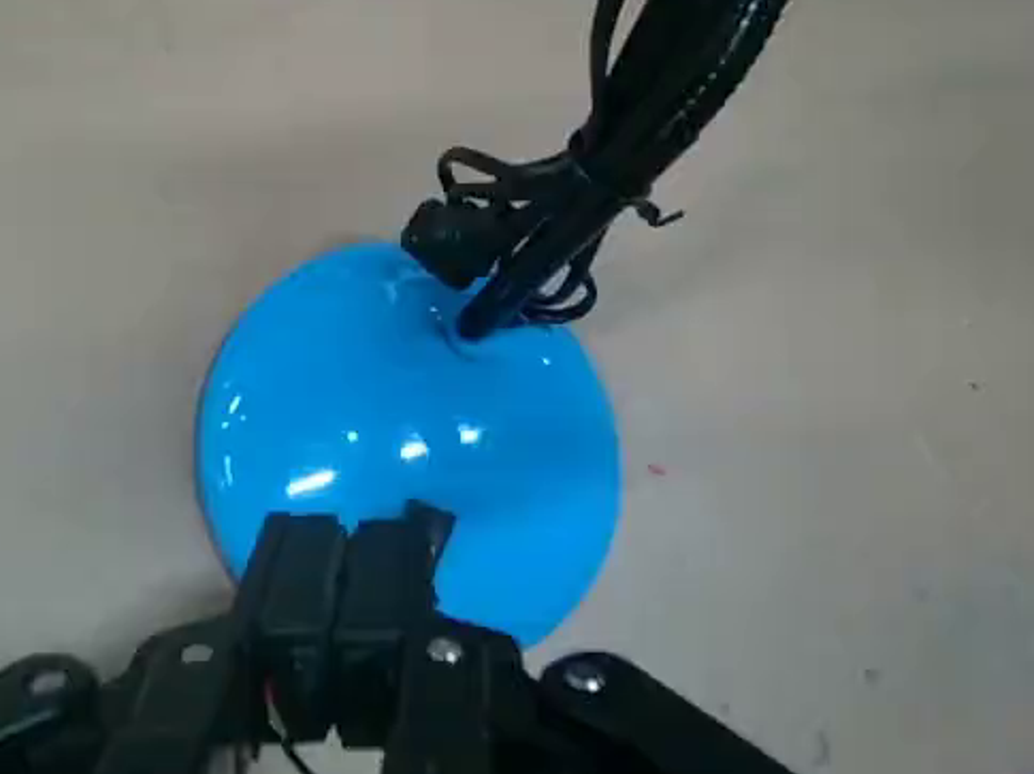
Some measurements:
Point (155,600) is 0.0 cm above the table.
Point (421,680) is 15.8 cm above the table.
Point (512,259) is 7.1 cm above the table.
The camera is 25.6 cm above the table.
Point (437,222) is 6.1 cm above the table.
